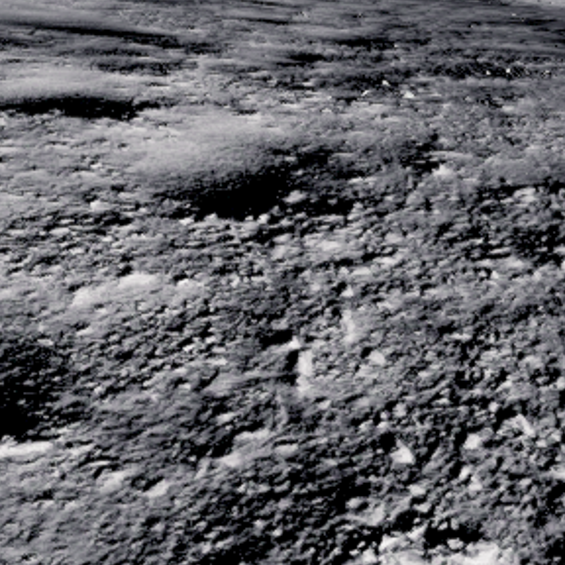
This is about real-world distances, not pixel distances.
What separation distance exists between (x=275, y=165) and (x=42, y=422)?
167 centimetres

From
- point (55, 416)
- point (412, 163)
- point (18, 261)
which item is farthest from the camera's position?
point (412, 163)

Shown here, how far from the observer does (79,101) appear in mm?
2952

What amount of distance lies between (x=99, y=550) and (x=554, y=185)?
2321 mm

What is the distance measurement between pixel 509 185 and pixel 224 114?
52.0 inches

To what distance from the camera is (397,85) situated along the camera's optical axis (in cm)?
418

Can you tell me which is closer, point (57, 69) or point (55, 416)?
point (55, 416)

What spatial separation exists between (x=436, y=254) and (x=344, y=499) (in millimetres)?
1100

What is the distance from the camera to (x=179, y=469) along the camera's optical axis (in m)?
1.07

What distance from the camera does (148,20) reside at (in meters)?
5.41

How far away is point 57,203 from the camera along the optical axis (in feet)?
6.54

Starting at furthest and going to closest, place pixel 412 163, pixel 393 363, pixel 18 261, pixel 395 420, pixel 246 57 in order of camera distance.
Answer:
pixel 246 57 > pixel 412 163 > pixel 18 261 > pixel 393 363 > pixel 395 420

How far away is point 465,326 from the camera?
1593 millimetres

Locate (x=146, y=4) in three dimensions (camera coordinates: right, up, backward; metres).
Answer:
(-1.26, 2.45, -6.37)

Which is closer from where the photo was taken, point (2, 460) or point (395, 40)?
point (2, 460)

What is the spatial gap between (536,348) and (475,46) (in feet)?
18.7

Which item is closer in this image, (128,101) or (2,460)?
(2,460)

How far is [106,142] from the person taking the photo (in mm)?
2538

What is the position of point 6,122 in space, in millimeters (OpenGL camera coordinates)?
(-1062, 583, -2560)

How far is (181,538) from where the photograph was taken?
0.94 meters

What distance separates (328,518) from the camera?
0.99m

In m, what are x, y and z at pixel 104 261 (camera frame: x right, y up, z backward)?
(-0.48, 0.04, -1.71)

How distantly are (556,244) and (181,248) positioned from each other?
119cm
